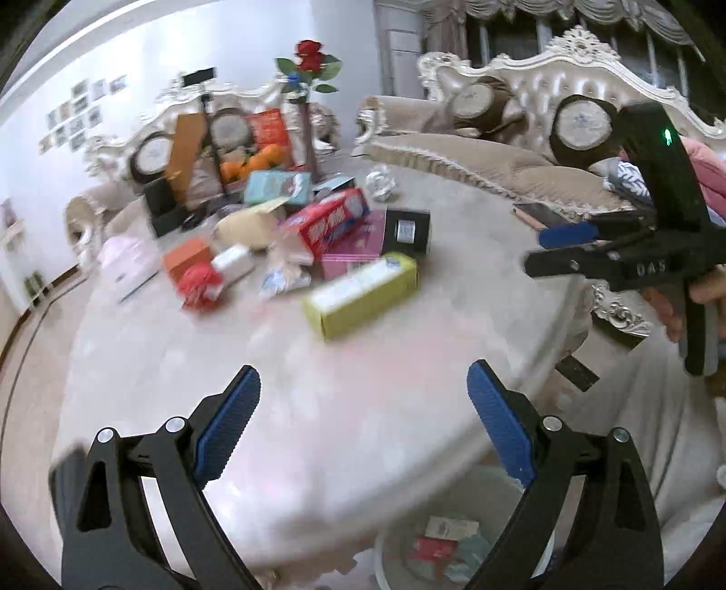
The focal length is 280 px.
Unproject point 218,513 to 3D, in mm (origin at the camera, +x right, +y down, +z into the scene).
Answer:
(-82, 124, 106)

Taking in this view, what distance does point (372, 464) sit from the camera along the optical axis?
0.133m

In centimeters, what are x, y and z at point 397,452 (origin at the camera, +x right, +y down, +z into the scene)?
(1.9, 8.8, 13.7)

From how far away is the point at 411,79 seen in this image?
2.628 meters

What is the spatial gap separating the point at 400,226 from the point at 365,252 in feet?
0.136

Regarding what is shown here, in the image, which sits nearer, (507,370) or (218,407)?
(218,407)

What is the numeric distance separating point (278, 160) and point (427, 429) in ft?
2.327

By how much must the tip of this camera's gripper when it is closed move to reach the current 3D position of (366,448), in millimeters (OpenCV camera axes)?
(3, 52, 10)

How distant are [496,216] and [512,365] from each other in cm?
27.8

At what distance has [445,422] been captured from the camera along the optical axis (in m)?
0.148

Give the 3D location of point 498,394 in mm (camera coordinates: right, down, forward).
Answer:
(46, 34, 83)

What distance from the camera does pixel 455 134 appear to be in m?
1.327

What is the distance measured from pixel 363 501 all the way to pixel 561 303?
23.2 cm

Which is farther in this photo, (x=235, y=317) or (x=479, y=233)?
(x=479, y=233)

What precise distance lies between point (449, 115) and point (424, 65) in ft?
1.757

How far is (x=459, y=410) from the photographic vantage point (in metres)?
0.153

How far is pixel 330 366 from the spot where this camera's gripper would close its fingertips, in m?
0.067

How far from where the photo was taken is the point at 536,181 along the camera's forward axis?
731 mm

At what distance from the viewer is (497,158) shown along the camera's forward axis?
868 mm

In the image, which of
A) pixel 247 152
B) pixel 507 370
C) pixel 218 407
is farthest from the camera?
pixel 247 152

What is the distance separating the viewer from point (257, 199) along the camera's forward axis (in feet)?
1.098

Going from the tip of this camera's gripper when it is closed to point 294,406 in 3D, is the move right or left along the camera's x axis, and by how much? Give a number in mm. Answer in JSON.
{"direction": "left", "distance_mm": 44}

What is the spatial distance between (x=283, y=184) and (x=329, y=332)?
23.6 centimetres

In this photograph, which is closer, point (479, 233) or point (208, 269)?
point (208, 269)

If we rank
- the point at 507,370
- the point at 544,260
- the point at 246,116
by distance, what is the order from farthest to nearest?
the point at 246,116 > the point at 507,370 > the point at 544,260

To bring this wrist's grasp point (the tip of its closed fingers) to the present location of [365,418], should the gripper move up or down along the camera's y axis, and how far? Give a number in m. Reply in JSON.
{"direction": "down", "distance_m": 0.039}

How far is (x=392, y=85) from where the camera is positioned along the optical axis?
2569mm
